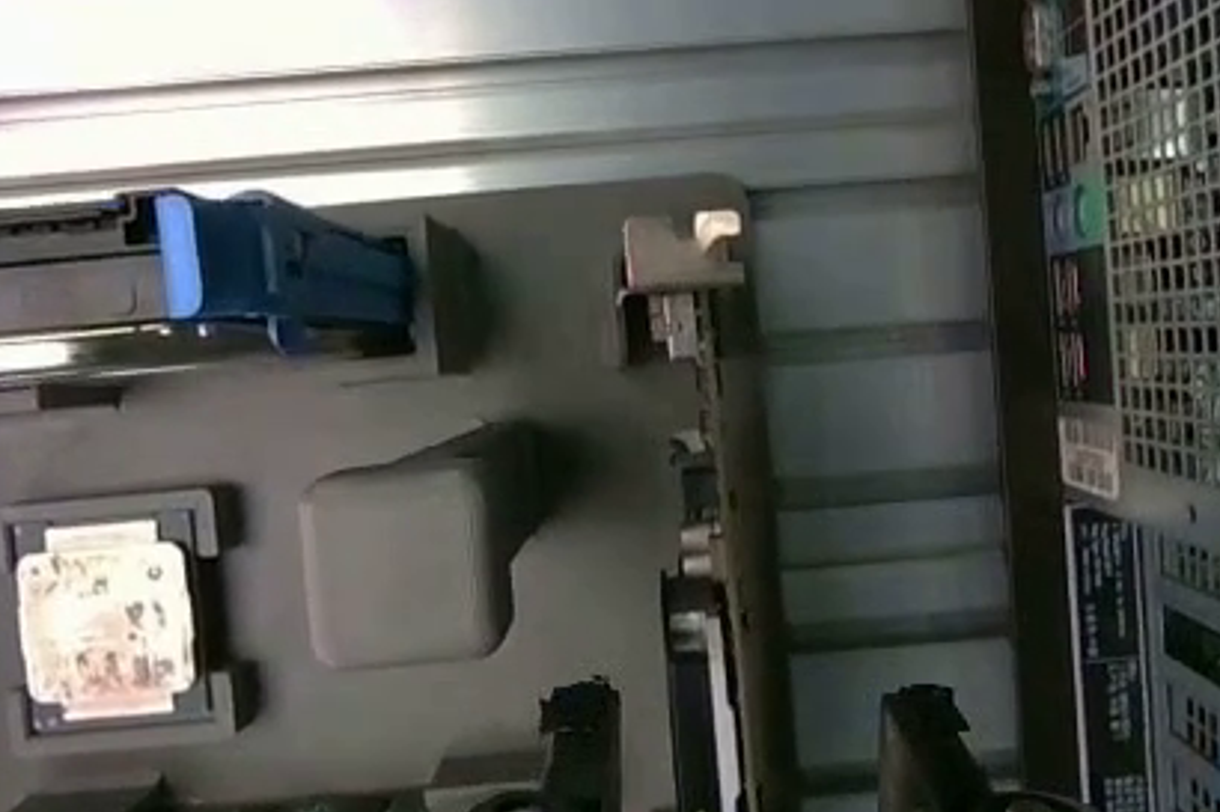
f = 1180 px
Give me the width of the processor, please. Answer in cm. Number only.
4.3

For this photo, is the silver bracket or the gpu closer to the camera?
silver bracket

